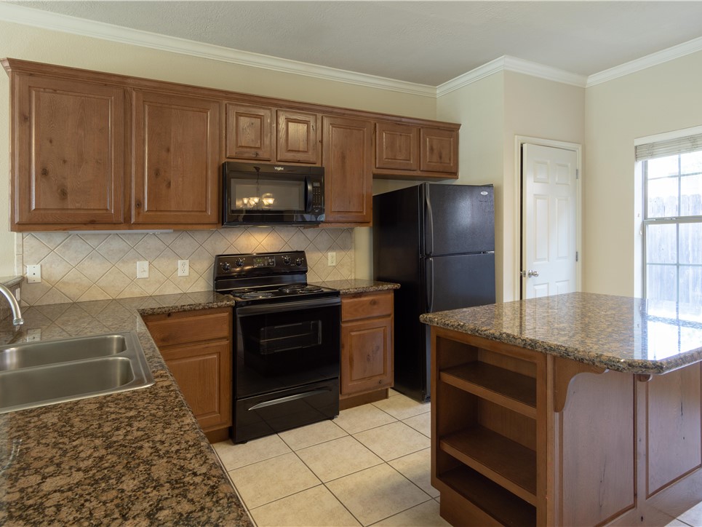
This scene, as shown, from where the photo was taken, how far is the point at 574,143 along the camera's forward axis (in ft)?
13.1

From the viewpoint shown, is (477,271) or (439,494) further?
(477,271)

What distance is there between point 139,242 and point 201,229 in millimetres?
426

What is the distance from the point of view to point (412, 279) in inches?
132

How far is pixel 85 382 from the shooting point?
1429 mm

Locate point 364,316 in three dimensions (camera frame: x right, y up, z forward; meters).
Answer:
(0.10, -0.39, 3.25)

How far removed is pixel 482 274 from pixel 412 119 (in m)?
1.40

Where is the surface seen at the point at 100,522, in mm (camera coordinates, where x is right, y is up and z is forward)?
(-342, -355, 600)

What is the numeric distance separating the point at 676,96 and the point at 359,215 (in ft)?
8.71

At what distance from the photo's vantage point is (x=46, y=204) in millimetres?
2429

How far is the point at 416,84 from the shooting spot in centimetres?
405

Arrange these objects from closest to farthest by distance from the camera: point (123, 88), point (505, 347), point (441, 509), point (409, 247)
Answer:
point (505, 347) < point (441, 509) < point (123, 88) < point (409, 247)

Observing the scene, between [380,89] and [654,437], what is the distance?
3285 mm

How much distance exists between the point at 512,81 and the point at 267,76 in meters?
1.99

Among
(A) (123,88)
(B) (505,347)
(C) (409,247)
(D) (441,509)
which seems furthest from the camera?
(C) (409,247)

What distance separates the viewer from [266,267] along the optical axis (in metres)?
3.28

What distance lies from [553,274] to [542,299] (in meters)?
1.73

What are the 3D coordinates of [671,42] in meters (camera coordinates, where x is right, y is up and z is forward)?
(2.41, 1.66, 3.27)

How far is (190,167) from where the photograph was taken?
279 cm

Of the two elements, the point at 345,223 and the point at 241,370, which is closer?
the point at 241,370

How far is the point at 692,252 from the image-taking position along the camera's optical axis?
3426 millimetres

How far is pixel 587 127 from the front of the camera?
159 inches

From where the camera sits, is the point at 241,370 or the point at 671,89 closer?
the point at 241,370
